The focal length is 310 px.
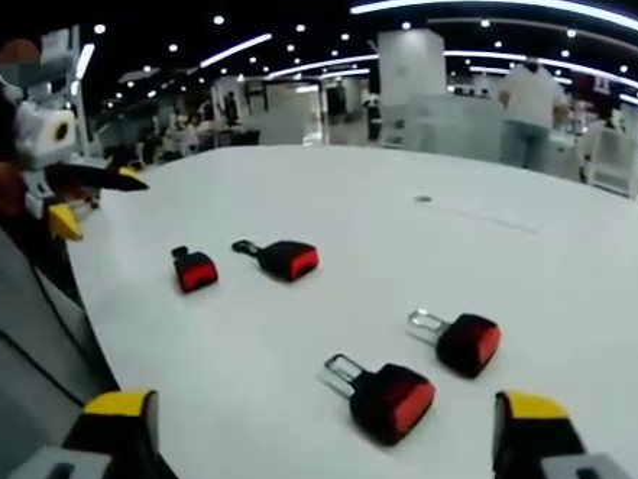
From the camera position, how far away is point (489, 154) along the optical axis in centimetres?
113.6

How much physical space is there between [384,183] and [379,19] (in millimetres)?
5308

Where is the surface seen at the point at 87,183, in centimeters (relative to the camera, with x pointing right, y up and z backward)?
(-28.6, 7.7, -29.6)

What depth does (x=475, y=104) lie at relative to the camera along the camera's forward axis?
1.127 meters

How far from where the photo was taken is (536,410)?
0.073 metres

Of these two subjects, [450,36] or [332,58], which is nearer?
[450,36]

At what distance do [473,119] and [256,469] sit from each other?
1.401m

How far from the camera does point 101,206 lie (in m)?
0.896

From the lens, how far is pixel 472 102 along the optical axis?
1.132 metres

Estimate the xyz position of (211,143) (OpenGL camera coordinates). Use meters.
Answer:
(-1.936, 1.771, -5.158)

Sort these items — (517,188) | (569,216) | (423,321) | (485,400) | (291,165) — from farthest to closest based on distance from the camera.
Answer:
(291,165) > (517,188) > (569,216) > (423,321) > (485,400)

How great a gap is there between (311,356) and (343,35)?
6523mm

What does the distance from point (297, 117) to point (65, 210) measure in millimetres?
5914

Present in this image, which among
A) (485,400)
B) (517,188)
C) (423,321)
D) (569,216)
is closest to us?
(485,400)

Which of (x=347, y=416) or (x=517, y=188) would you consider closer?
(x=347, y=416)

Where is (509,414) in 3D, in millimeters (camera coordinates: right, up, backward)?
(66, -58, -76)

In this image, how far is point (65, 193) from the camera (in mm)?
295

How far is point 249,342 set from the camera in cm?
27.3

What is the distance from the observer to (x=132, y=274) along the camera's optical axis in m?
0.416

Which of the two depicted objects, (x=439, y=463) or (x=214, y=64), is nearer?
(x=439, y=463)

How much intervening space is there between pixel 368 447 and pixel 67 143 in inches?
17.64

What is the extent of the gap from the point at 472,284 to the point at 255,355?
258mm

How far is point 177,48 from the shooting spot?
4433 millimetres
